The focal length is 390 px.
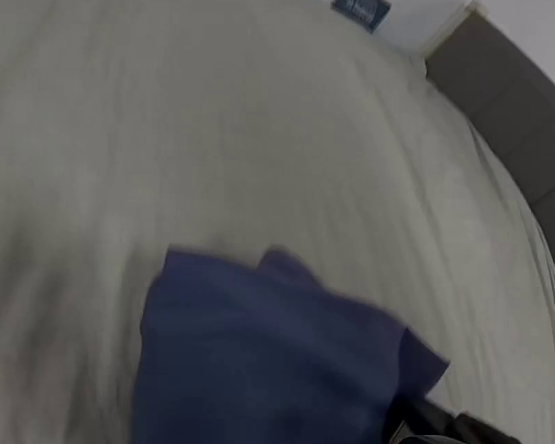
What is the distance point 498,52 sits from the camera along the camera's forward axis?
985mm

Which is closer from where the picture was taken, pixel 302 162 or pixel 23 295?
pixel 23 295

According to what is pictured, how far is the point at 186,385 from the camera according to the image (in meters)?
0.155

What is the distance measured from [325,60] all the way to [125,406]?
54.3 cm

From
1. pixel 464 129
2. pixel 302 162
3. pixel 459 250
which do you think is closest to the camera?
pixel 302 162

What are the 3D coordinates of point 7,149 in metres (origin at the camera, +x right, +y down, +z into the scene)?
(-0.132, -0.039, 0.160)

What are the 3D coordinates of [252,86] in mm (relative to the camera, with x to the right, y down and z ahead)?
(-20, -129, 359)

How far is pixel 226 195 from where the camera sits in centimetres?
24.7

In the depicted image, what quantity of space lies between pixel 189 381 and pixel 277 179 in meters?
0.176

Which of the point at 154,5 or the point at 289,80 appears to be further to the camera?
the point at 289,80

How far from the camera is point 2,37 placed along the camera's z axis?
0.646ft

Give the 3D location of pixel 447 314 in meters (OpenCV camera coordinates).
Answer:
(0.176, 0.089, 0.373)

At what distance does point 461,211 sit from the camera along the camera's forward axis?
1.834 feet

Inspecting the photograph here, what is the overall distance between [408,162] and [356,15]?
0.849 m

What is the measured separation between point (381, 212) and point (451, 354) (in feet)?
0.500

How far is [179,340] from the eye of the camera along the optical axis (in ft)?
0.540

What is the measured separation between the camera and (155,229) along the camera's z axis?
7.67 inches

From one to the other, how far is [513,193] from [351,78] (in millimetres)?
516

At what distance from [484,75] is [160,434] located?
1206 millimetres

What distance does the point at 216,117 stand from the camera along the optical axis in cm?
29.0

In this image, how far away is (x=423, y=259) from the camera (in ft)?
1.292

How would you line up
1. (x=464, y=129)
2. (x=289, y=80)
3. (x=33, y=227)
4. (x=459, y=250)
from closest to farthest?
(x=33, y=227) → (x=289, y=80) → (x=459, y=250) → (x=464, y=129)

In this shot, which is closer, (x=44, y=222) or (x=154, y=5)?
(x=44, y=222)
